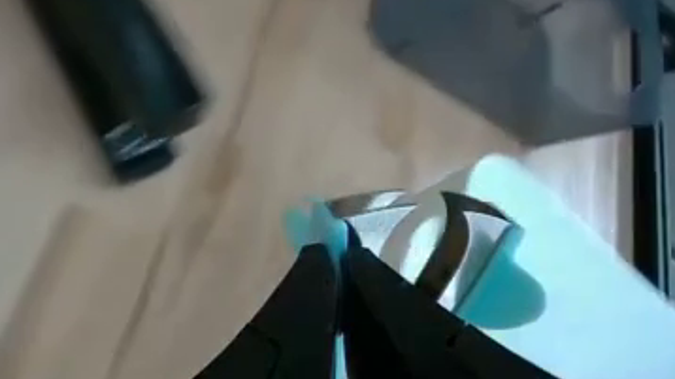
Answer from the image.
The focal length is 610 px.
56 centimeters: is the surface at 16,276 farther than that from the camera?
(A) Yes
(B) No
B
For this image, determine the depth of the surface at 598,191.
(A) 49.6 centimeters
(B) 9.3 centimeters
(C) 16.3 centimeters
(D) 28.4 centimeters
A
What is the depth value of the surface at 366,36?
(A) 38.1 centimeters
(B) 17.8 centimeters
A
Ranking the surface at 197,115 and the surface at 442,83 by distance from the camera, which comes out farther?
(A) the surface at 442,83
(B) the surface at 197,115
A
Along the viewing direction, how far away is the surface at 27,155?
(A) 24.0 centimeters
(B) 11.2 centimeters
A
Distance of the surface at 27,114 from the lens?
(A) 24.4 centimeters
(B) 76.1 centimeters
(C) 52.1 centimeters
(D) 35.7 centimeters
A
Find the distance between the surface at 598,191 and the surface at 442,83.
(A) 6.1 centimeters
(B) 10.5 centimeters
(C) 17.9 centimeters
C
